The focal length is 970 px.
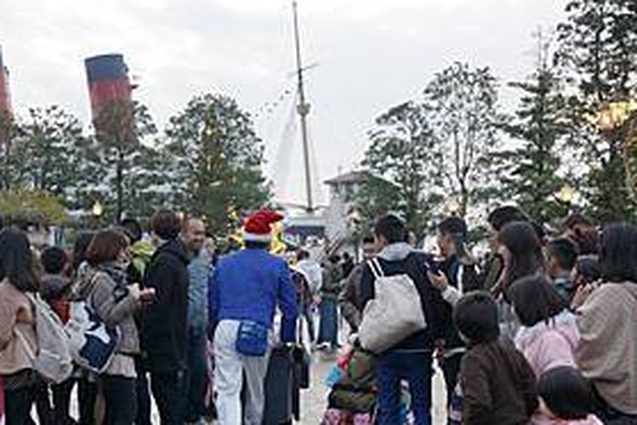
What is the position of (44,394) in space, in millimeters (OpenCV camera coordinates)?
(-2156, 1424, 7443)

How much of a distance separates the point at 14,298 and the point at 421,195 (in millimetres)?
35564

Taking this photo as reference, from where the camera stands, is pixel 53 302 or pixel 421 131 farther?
pixel 421 131

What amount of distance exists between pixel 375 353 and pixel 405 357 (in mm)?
239

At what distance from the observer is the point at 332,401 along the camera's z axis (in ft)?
27.7

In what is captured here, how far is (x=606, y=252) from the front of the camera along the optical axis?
17.7ft

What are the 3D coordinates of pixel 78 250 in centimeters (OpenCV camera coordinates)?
(-221, 35, 887)

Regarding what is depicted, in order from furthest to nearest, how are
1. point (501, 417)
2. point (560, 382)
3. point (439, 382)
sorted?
point (439, 382) → point (501, 417) → point (560, 382)

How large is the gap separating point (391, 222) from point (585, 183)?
29.9 metres

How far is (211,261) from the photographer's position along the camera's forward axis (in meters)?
10.5

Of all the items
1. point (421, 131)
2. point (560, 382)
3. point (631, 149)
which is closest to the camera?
point (560, 382)

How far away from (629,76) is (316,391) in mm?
27857

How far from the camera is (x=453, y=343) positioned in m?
7.74

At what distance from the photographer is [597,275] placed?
6590mm

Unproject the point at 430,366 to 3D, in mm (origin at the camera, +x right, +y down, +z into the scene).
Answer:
(866, 1199, 7549)

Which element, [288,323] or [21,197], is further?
[21,197]

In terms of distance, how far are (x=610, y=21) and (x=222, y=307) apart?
3330 cm

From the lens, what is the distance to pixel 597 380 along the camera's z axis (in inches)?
206

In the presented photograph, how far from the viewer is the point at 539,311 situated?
223 inches

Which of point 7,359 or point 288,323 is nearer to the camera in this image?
point 7,359

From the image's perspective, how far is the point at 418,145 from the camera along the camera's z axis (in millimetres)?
41782

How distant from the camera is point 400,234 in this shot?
300 inches

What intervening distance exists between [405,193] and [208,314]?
32.1m
